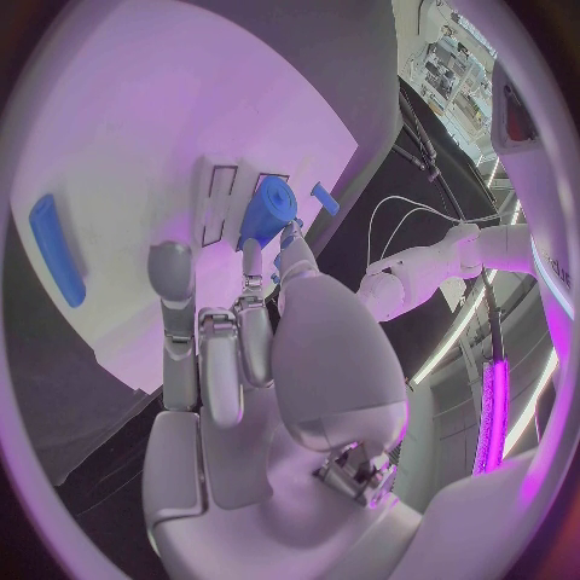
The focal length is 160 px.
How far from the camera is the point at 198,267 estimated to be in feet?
0.472

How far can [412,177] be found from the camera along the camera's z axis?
48.0 centimetres

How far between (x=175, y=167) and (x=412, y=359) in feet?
4.351

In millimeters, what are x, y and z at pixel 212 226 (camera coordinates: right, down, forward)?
(-55, -38, 113)

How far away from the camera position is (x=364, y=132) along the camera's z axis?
8.59 inches

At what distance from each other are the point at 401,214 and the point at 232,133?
721 millimetres

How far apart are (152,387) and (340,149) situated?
0.451m

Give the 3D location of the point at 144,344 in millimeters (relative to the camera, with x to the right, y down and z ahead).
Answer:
(-158, 50, 140)

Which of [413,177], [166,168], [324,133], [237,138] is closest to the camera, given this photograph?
[166,168]

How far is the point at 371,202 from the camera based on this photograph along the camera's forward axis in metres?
0.590

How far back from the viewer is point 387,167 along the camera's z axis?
0.516 meters

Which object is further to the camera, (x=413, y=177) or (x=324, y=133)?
(x=413, y=177)

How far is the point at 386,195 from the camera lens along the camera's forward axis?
555 mm

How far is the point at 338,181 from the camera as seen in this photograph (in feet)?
0.973

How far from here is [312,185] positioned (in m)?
0.216

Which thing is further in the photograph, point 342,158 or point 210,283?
point 342,158

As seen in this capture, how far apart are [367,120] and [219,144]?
0.267 metres

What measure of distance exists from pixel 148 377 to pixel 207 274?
179mm

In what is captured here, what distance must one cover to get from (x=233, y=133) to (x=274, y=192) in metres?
0.045

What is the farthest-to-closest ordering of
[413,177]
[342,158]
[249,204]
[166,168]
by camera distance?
1. [413,177]
2. [342,158]
3. [249,204]
4. [166,168]

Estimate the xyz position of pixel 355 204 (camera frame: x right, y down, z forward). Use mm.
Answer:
(307, -291, 621)

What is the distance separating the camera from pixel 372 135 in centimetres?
25.8

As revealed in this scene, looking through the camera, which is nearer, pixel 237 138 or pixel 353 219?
pixel 237 138
